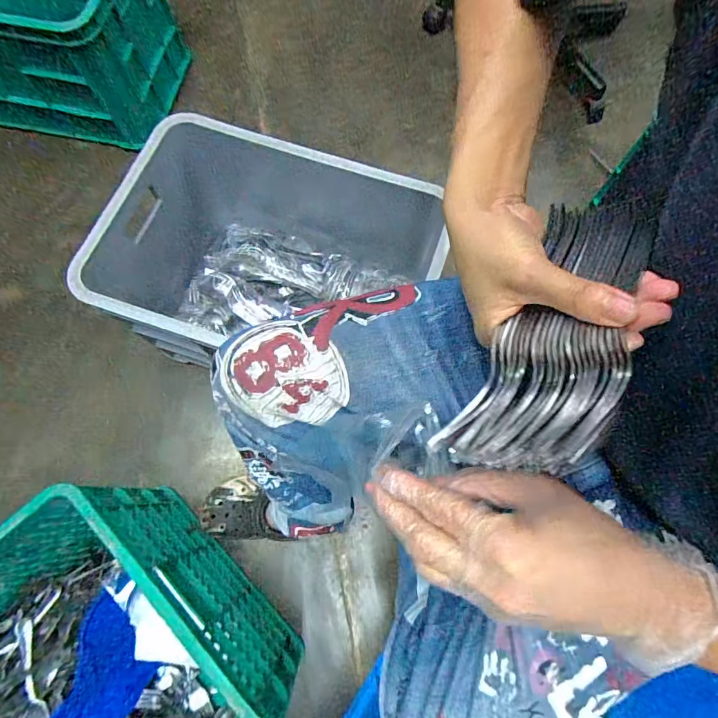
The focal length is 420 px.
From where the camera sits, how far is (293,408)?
1.279ft

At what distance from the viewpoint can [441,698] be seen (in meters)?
0.382

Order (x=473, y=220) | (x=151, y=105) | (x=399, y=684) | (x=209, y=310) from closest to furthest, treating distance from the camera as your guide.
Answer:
(x=473, y=220) < (x=399, y=684) < (x=209, y=310) < (x=151, y=105)

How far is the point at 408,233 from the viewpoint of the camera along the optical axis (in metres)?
0.824

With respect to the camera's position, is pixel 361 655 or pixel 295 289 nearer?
pixel 361 655

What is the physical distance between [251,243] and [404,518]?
0.781 meters

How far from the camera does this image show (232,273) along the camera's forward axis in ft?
2.932

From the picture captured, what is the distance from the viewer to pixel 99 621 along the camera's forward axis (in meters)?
0.684

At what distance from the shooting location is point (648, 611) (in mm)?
216

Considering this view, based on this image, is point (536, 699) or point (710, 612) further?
point (536, 699)

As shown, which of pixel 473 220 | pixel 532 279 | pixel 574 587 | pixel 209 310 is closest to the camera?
pixel 574 587

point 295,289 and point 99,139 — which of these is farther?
point 99,139

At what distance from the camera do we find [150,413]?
936 mm

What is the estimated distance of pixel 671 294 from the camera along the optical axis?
233mm

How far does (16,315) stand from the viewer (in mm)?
881

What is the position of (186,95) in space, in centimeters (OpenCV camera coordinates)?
(-44.3, -67.8, 108.2)

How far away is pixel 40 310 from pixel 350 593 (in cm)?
86.1

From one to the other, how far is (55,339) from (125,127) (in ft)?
1.821

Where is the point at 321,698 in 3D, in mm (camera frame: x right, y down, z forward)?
(-65, 597, 739)

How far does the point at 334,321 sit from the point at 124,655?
672 millimetres

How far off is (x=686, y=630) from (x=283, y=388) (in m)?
0.308

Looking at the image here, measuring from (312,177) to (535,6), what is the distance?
50.8cm

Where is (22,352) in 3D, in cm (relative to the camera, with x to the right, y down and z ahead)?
(-71.1, -1.4, 88.9)
